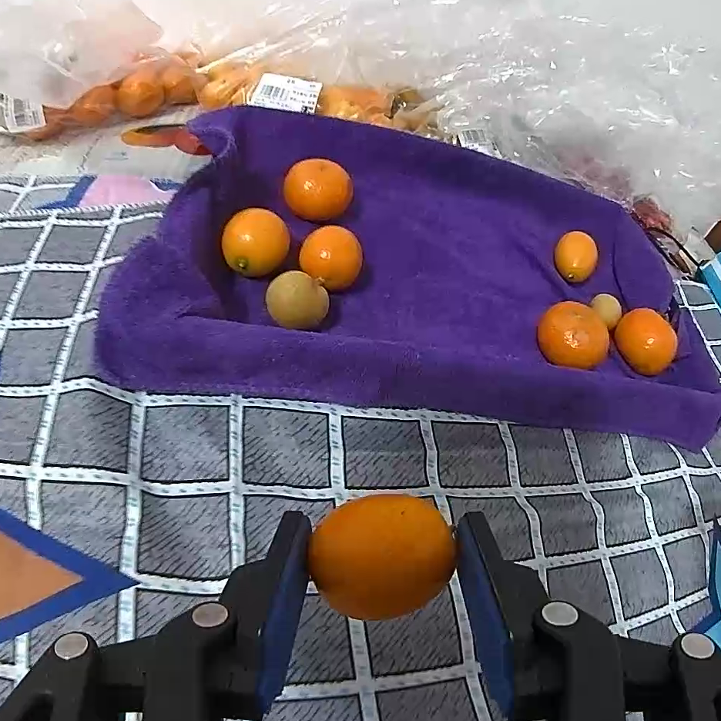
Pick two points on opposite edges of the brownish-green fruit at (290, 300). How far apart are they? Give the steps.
Actual size ≈ 2.9 cm
Endpoints: (265, 300), (329, 300)
Apparent size = 329 - 265 = 64 px
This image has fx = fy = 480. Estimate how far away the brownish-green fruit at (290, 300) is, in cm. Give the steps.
Distance = focal length · actual size / apparent size = 480 · 2.9 / 64 = 21.8 cm
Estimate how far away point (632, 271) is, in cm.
32.9
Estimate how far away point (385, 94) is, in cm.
33.9
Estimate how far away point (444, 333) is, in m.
0.247
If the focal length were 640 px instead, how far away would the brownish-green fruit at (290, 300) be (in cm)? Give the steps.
Distance = focal length · actual size / apparent size = 640 · 2.9 / 64 = 29.0 cm
